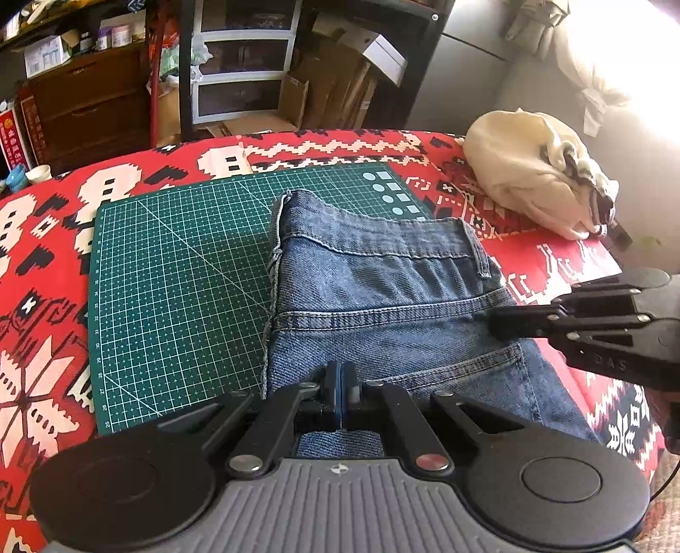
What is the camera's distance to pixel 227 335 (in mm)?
183

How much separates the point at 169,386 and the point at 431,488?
155 millimetres

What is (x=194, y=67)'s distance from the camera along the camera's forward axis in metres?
0.922

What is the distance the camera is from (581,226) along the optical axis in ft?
1.113

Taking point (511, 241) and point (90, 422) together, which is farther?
point (511, 241)

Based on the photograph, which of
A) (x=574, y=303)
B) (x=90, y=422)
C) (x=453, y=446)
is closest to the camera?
(x=453, y=446)

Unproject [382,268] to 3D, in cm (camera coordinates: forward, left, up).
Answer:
(20.8, -2.8, 1.9)

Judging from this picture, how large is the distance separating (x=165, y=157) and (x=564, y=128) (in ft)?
1.691

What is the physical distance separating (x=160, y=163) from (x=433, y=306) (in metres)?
0.295

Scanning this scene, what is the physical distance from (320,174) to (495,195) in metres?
0.208

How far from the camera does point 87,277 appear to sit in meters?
0.180

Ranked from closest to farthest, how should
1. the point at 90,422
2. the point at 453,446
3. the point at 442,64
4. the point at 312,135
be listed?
1. the point at 453,446
2. the point at 90,422
3. the point at 312,135
4. the point at 442,64

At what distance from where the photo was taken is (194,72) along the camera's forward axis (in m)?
0.934

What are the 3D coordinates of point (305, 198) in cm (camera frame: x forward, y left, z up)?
(20.9, 2.4, 6.8)

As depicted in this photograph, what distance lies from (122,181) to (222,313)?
0.196 metres

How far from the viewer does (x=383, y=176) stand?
320 millimetres

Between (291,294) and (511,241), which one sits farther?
(511,241)

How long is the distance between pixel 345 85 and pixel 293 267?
1.261 meters

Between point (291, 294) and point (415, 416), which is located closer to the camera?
point (415, 416)

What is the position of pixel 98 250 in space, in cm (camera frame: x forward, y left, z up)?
(19.2, 18.8, 3.6)

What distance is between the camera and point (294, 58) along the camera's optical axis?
1173 mm

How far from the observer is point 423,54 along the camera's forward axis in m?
1.013

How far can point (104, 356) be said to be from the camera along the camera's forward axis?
0.501 ft
